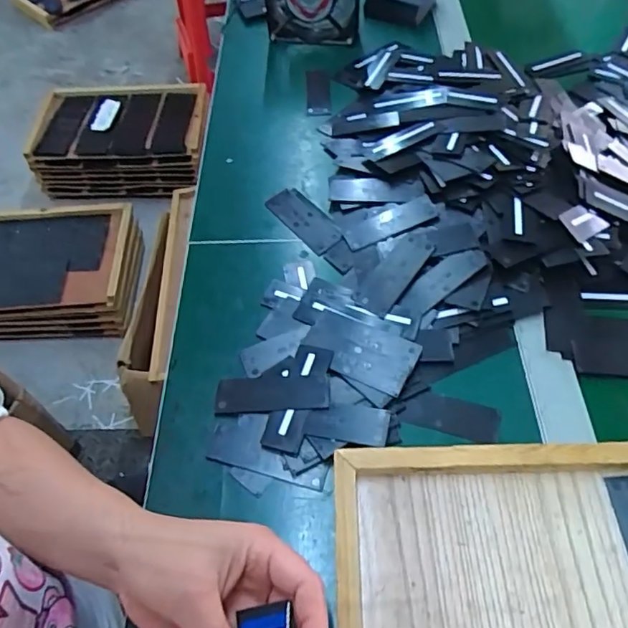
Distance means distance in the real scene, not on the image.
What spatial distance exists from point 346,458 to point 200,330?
182 millimetres

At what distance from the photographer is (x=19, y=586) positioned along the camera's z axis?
32.2cm

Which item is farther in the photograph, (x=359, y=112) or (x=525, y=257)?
(x=359, y=112)

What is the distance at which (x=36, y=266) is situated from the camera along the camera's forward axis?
1.317m

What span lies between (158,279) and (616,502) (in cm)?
99.4

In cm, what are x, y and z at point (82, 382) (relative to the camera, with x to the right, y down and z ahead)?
(-54.5, 16.1, 125.6)

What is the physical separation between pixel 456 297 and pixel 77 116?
152.9cm

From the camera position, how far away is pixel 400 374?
1.420ft

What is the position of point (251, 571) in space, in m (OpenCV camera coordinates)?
(-0.035, 0.145, 0.300)

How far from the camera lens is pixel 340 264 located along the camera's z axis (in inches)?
20.17

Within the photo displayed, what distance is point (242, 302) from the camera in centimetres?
49.5

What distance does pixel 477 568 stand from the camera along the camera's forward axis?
0.357 metres

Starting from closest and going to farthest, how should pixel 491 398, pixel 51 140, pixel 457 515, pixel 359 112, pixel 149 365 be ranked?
pixel 457 515
pixel 491 398
pixel 359 112
pixel 149 365
pixel 51 140

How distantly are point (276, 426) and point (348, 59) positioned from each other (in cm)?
52.4

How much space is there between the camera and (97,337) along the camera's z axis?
51.42 inches

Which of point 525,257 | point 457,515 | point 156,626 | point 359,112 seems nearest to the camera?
point 156,626

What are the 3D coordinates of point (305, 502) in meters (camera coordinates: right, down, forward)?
(-0.007, 0.139, 0.394)

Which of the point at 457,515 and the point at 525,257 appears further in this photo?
the point at 525,257

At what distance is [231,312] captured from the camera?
49.1cm

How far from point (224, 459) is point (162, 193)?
4.251ft

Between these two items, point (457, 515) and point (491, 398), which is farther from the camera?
point (491, 398)

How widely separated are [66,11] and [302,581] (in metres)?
2.651

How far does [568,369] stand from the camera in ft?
1.473
